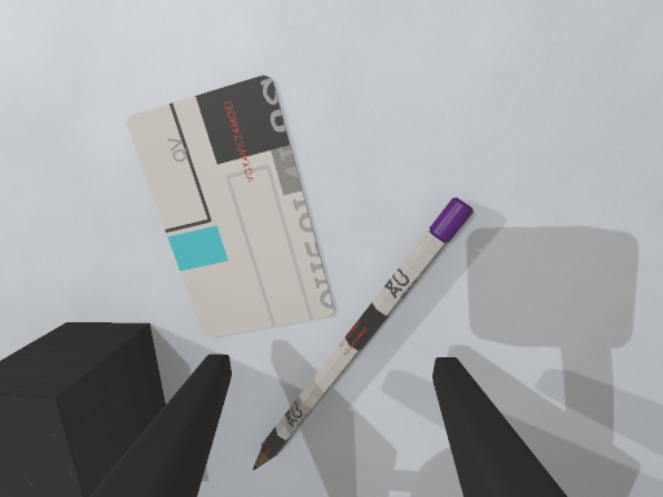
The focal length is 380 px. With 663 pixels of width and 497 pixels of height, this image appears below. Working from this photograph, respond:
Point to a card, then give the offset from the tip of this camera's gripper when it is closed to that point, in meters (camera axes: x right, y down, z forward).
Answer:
(233, 207), offset (-0.035, -0.051, 0.016)

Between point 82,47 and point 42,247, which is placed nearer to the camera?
point 82,47

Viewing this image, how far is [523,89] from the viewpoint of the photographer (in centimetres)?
11.4

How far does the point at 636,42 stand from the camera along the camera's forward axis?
107mm

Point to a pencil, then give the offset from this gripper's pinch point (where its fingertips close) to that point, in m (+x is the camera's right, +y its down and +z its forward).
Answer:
(367, 325), offset (0.012, -0.010, 0.015)

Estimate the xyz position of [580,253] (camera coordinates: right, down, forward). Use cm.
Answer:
(8.2, 0.2, 12.5)

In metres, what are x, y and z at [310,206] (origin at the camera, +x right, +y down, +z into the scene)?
(-0.007, -0.015, 0.132)

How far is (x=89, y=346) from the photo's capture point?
0.136 m

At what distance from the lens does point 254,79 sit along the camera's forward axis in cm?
12.2

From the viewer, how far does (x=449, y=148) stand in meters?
0.121

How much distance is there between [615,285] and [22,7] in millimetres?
217

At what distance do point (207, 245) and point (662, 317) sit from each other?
6.27 inches

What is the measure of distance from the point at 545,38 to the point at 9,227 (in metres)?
0.199

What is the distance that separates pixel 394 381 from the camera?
146mm

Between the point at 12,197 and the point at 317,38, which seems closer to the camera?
the point at 317,38

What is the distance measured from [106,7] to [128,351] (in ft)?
0.384

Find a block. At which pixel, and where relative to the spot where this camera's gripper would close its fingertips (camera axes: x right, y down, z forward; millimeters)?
(75, 407), offset (-78, 11, -3)

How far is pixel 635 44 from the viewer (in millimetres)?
107

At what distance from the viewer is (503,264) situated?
0.423 ft
